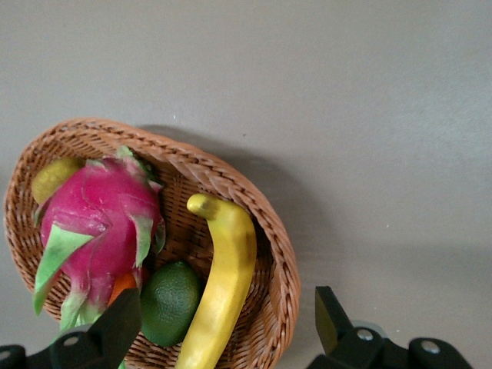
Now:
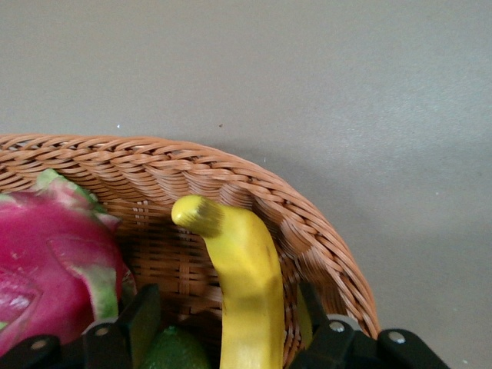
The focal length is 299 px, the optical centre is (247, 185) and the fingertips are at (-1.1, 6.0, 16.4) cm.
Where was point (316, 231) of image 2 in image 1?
[275, 235]
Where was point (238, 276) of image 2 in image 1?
[223, 246]
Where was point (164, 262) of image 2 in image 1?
[186, 219]
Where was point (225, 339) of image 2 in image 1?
[210, 279]
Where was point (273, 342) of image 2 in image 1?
[237, 290]
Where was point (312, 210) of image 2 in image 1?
[276, 221]
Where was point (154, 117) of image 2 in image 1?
[200, 117]
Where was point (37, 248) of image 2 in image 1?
[112, 199]
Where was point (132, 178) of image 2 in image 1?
[174, 164]
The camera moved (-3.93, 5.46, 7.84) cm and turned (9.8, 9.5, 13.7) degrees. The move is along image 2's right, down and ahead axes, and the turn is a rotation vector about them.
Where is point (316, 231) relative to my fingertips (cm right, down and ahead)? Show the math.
In image 1: (275, 235)
Lens distortion: small
Corrected for the turn = (275, 235) rotated by (-9.8, -9.5, -13.7) degrees = (244, 286)
Parallax in x = 244 - 316 = -72 px
Pixels from centre = 244 - 247 = -3 px
Depth = (focal length * move right - pixels from centre * move ahead) / parallax = (299 * (-3.93) - (-3) * 7.84) / (-72) = (-1175.07 - (-23.52)) / (-72) = -1151.55 / (-72) = 16.0 cm
Right of the camera = (x - centre x) * depth / focal length = (316 - 247) * 16.0 / 299 = 3.7 cm
Down from the camera = (y - centre y) * depth / focal length = (231 - 185) * 16.0 / 299 = 2.5 cm
Offset = (right, down, depth) - fingertips = (3.7, 2.5, 16.0) - (-1.1, 6.0, 16.4) = (4.8, -3.5, -0.4) cm
Between the fingers? no
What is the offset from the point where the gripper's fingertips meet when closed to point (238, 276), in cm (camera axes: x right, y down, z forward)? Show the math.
In image 1: (223, 246)
Lens distortion: small
Corrected for the turn = (223, 246) rotated by (-9.8, -9.5, -13.7) degrees = (193, 314)
Parallax in x = 193 - 238 = -45 px
Pixels from centre = 193 - 247 = -54 px
Depth = (focal length * move right - pixels from centre * move ahead) / parallax = (299 * (-3.93) - (-54) * 7.84) / (-45) = (-1175.07 - (-423.36)) / (-45) = -751.71 / (-45) = 16.7 cm
Right of the camera = (x - centre x) * depth / focal length = (238 - 247) * 16.7 / 299 = -0.5 cm
Down from the camera = (y - centre y) * depth / focal length = (276 - 185) * 16.7 / 299 = 5.1 cm
Offset = (right, down, depth) - fingertips = (-0.5, 5.1, 16.7) - (-1.1, 6.0, 16.4) = (0.6, -0.9, 0.3) cm
Between the fingers? maybe
